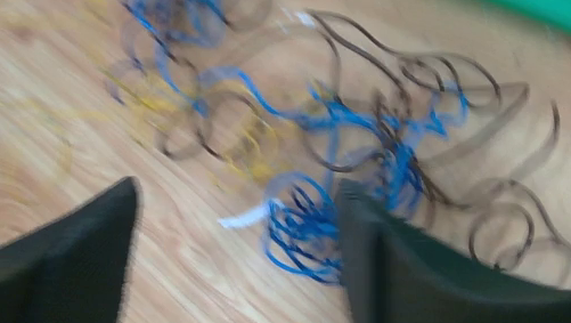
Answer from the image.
Q1. Which of the point at <237, 204> and the point at <108, 258> is the camera farther from?
A1. The point at <237, 204>.

Q2. Could you estimate how far the point at <527, 118> is from the camera? Roughly is fine. Say it as you would aloud.
A2. Nine inches.

Q3. How far from the camera would you say the point at <254, 321> is? Roughly is fine. Say it as you would aloud.
A3. Nine inches.

Q4. Tell me the distance from the camera to the point at <52, 174>. Roughly is fine. Say it as you would aloud.
A4. Eleven inches.

Q5. Depth check: which is nearer the camera, the point at <538, 210> or the point at <146, 8>?
A5. The point at <538, 210>.

Q6. I'd like to know the distance between the point at <237, 204> and the point at <146, 8>. Roughly is fine. Say it as you would aloud.
A6. Five inches.

Q7. Let me check the distance from the point at <254, 321> to the point at <52, 174>. Roughly is fine. Say it as you would aloud.
A7. Six inches.

